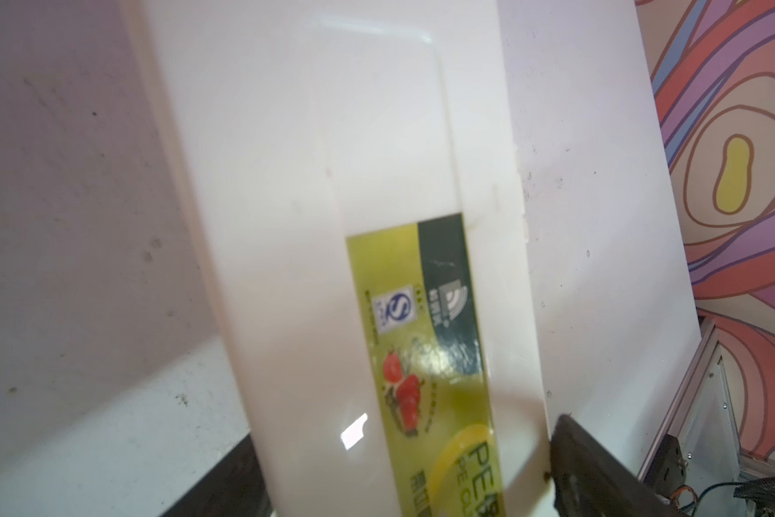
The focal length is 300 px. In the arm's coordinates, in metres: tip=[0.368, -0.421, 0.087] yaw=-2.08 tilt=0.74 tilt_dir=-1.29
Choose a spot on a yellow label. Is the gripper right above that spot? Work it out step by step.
Yellow label: pixel (409, 262)
Where the gripper would land: (412, 431)
Offset right in the image ~ -0.015 m
Offset up in the image ~ 0.050 m
Image right, in the arm's axes = (cos(yaw), sin(yaw)) = (cos(-2.08), sin(-2.08)) = (-0.487, -0.873)
Image up, in the arm's axes = (-sin(yaw), cos(yaw)) = (0.873, -0.487)
Move = offset right * image right + offset up * image up = -0.015 * (-0.487, -0.873) + 0.050 * (0.873, -0.487) = (0.051, -0.011) m
Target = tip + move = (0.368, -0.421) + (0.051, -0.011) = (0.419, -0.432) m
Distance to move = sqrt(0.051**2 + (-0.011)**2) = 0.052 m
Lined up (within 0.02 m)? 0.052 >= 0.02, so no
